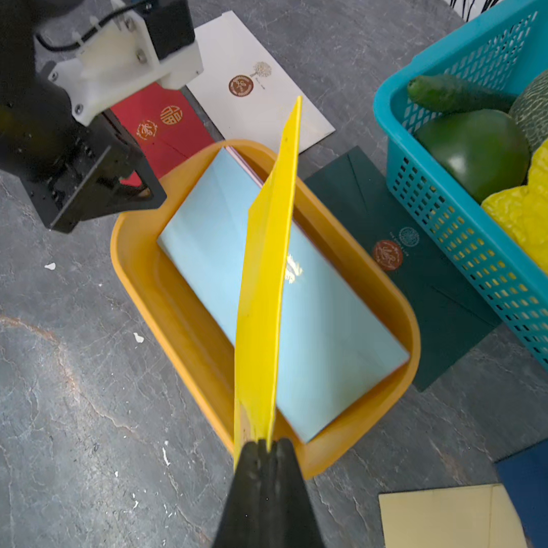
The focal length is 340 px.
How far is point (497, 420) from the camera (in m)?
0.30
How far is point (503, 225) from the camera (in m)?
0.26
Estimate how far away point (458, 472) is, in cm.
28.4
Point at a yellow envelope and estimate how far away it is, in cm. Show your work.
Position in the image: (455, 528)
Endpoints: (384, 537), (520, 526)
Apparent size = √((520 - 384)² + (537 - 526)²) = 136 px
True size ≈ 10.8 cm
Distance = focal length · true size / apparent size = 340 · 10.8 / 136 = 27.0 cm
